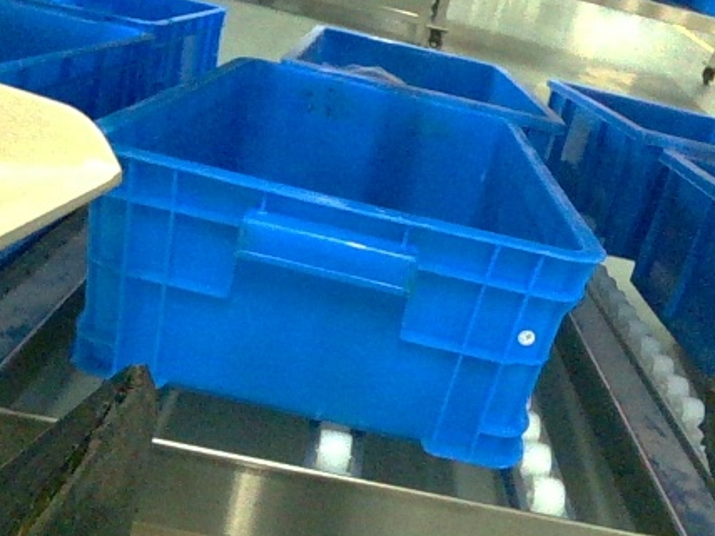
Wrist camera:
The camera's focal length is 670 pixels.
Guess how far pixel 44,77 is from the lens. Give it in centimetres.
55.1 cm
how far away is pixel 37,254 from the camera in this shot
Give it in centimetres.
53.5 cm
Can you tell how far pixel 14,471 is from the camera? Give it in centimetres.
7.6 cm
closer to camera: pixel 35,189 or pixel 630,313?
pixel 35,189
Work out how far pixel 37,254 is from pixel 35,189. Give it in centimetres.
28.6 cm
